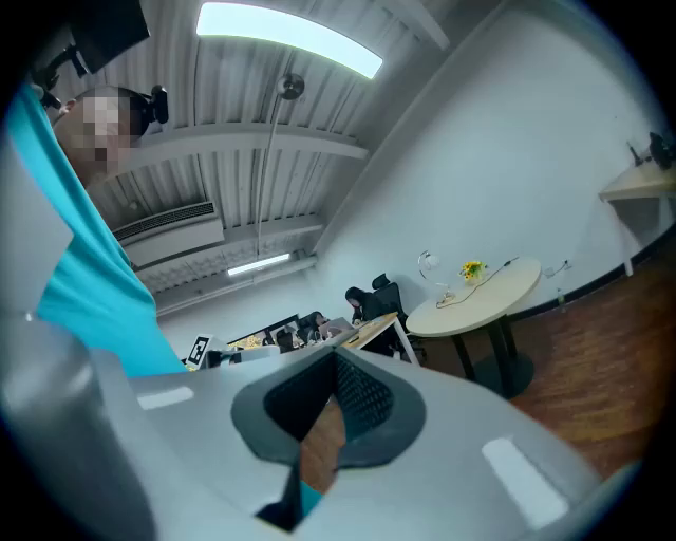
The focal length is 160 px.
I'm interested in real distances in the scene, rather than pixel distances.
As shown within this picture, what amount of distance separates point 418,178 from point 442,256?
1026 millimetres

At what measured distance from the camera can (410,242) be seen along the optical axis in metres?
2.10

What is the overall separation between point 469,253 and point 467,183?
760mm

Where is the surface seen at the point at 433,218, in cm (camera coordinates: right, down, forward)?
(119.1, -47.7, 176.7)

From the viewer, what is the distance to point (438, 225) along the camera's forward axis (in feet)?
5.67

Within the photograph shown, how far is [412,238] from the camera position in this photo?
205.7cm

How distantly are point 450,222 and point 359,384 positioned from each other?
2.07 m

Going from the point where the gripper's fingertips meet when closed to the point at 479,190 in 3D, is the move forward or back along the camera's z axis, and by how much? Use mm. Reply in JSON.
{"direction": "forward", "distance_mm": 1152}

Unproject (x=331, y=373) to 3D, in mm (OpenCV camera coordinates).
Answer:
(-4, 80, 96)

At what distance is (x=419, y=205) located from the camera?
187.8 cm

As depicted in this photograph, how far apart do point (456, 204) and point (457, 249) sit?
51.5 cm

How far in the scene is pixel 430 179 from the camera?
1.68m

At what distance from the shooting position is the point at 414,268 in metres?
2.10

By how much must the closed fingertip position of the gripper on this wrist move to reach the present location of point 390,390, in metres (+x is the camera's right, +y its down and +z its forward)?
(0.030, 0.005, -0.051)

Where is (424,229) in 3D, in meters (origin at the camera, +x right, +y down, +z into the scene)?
(1.126, -0.351, 1.900)

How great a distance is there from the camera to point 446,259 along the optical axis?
171.4 centimetres

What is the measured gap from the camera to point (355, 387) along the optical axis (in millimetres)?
78

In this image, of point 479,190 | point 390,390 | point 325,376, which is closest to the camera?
point 390,390

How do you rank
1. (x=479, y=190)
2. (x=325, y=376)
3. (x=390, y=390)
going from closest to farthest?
(x=390, y=390) < (x=325, y=376) < (x=479, y=190)

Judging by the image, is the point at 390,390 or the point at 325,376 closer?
the point at 390,390

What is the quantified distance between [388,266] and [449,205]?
126.0 cm

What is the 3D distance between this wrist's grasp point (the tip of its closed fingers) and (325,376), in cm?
3.0

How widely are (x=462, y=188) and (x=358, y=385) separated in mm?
2065

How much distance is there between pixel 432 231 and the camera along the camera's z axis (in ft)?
5.95

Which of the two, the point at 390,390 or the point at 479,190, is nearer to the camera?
the point at 390,390
